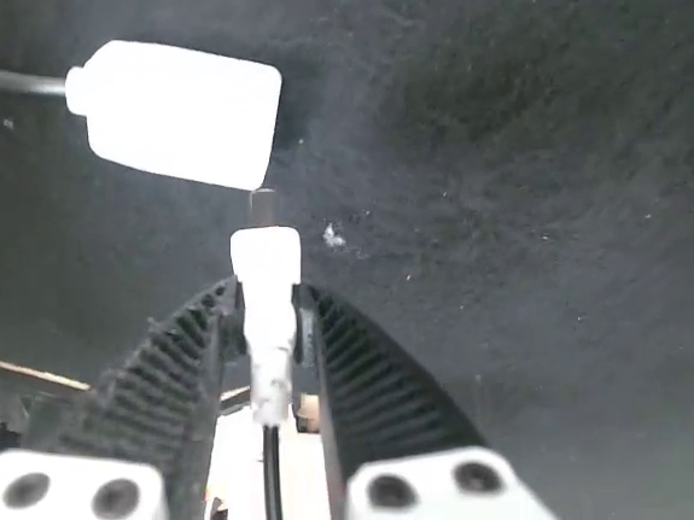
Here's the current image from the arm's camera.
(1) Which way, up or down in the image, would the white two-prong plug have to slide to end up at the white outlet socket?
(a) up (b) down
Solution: a
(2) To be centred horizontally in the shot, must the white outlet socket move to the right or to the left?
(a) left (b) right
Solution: b
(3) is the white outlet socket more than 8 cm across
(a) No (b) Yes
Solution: a
